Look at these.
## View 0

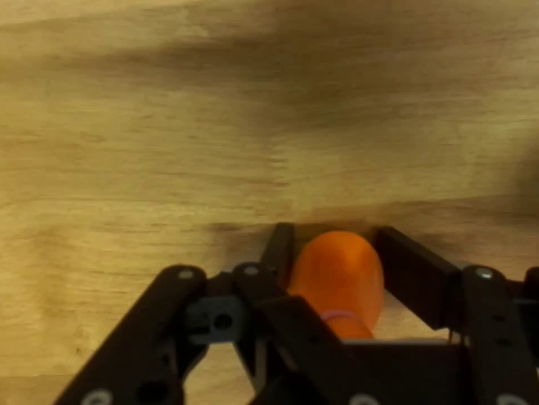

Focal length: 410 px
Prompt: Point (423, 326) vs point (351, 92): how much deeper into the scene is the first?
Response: About 1.3in

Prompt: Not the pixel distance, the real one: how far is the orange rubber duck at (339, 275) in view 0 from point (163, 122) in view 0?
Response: About 3.3in

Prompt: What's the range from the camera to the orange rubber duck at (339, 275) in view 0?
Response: About 5.5in

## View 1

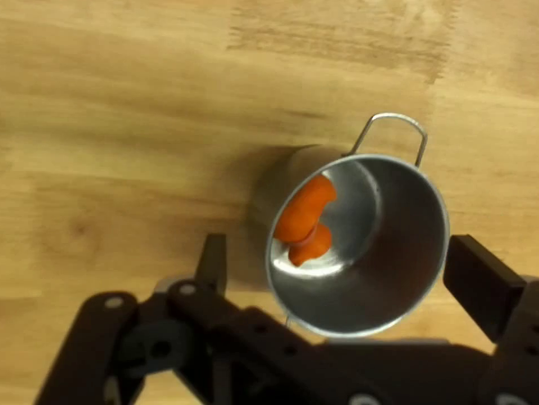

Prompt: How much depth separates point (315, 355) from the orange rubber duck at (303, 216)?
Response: About 5.9in

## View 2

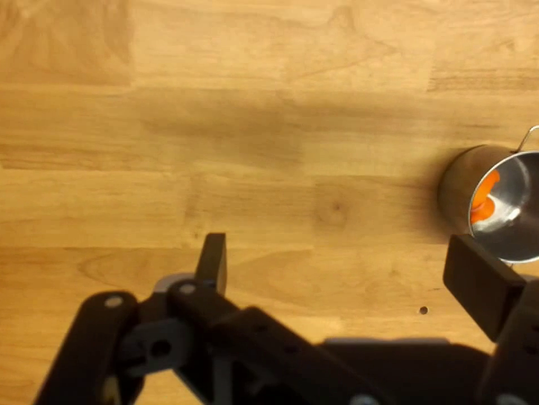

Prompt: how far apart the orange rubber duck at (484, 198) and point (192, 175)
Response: About 11.0in

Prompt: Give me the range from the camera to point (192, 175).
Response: About 15.5in

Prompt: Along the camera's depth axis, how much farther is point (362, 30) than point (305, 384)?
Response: About 11.5in

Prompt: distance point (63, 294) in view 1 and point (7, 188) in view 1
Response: About 2.8in

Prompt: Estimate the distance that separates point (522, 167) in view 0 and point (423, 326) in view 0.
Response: About 3.0in

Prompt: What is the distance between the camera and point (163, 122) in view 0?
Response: About 5.9in

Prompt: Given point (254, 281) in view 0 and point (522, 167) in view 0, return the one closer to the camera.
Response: Point (254, 281) in view 0

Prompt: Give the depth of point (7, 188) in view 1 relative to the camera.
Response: About 8.7in

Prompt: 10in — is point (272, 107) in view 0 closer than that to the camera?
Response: Yes

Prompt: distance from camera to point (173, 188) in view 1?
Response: About 9.5in

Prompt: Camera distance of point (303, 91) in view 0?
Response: About 5.7in

